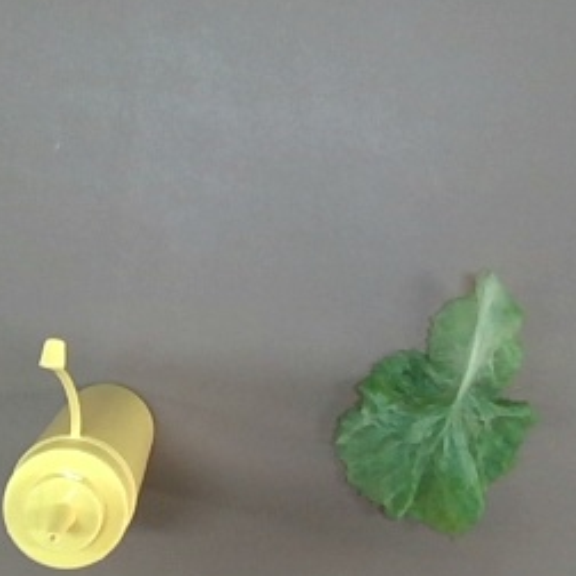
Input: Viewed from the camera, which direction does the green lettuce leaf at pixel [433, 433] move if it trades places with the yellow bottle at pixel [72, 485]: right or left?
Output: Left.
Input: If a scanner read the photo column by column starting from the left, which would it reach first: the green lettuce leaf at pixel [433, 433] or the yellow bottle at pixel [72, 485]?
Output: The yellow bottle.
